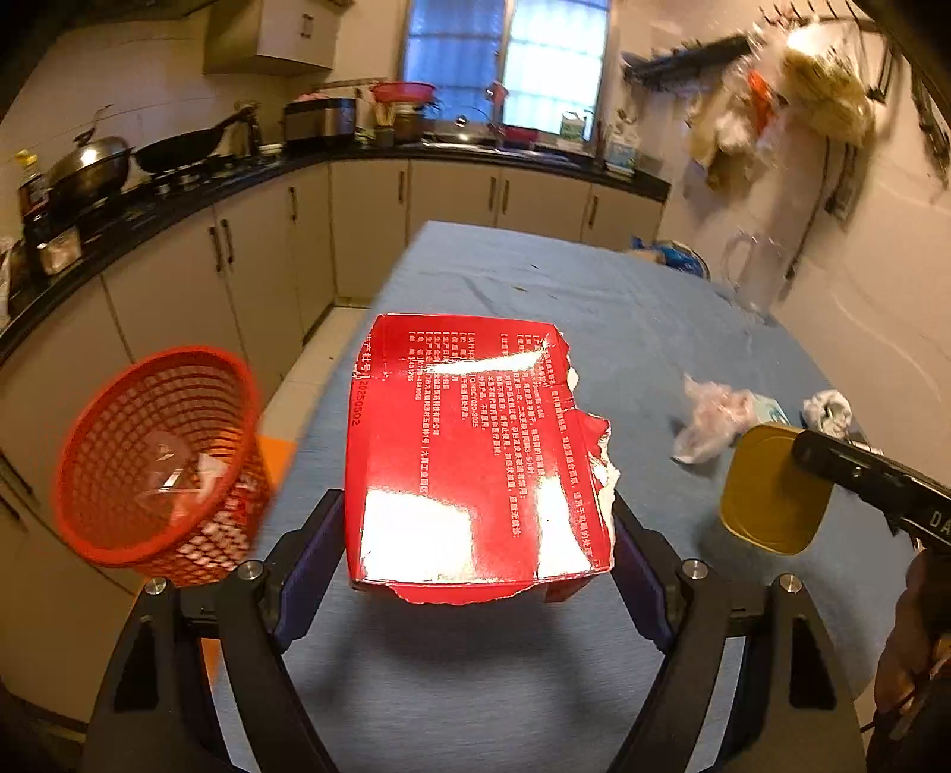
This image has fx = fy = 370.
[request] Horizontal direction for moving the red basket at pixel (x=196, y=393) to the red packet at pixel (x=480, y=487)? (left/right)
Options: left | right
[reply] right
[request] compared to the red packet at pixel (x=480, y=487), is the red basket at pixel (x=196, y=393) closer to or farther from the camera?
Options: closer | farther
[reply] farther
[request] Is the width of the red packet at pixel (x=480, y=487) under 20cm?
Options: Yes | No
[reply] Yes
